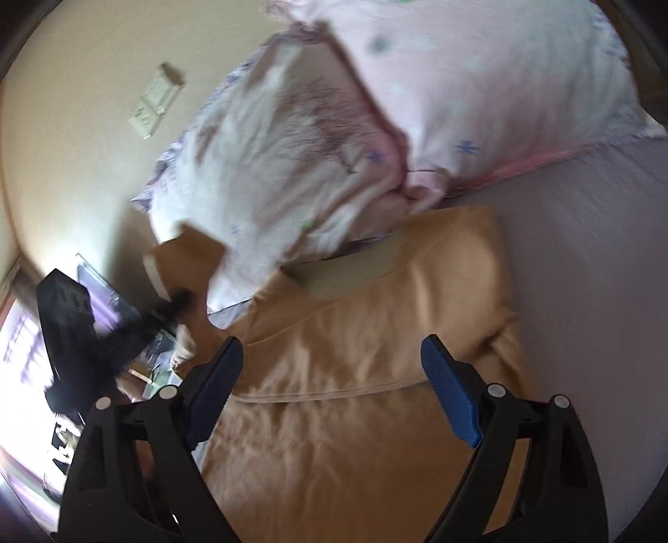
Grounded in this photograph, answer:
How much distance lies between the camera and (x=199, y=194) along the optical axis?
390 millimetres

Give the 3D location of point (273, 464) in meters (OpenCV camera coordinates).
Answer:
(-0.067, 0.215, 0.228)

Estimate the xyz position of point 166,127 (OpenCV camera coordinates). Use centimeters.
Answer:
(-40.3, -35.7, 45.2)

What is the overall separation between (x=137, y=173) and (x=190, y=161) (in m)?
0.396

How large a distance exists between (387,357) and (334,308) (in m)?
0.119

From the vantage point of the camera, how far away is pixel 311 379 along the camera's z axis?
284 mm

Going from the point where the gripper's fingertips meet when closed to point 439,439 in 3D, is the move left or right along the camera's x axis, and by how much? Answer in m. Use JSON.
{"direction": "right", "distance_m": 0.086}

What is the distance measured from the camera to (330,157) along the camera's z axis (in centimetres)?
33.7

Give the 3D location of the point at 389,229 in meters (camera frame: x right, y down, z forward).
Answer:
(0.084, -0.068, 0.374)

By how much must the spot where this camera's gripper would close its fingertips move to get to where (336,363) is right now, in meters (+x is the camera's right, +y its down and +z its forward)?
(0.003, 0.063, 0.148)

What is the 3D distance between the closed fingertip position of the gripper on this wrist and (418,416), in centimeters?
13.1

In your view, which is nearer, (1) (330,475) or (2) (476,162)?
(1) (330,475)

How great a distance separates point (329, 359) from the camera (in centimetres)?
28.8

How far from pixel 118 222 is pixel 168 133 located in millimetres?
486

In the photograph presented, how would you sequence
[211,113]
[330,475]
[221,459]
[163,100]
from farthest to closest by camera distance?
[163,100], [211,113], [221,459], [330,475]

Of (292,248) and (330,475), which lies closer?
(330,475)

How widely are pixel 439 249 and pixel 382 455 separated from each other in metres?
0.226

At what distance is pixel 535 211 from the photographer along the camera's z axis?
23.6 centimetres

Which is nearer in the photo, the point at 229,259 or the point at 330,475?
the point at 330,475

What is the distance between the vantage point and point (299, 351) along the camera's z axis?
0.327 meters

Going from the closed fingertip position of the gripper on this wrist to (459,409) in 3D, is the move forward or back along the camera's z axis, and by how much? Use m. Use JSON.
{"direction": "back", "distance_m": 0.056}

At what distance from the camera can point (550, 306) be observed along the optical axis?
0.169 m

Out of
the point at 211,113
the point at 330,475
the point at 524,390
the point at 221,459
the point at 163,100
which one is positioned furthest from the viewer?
the point at 163,100

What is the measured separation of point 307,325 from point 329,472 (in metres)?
0.200

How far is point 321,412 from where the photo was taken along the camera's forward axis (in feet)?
0.851

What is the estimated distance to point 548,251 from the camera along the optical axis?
198mm

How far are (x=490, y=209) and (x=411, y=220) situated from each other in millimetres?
115
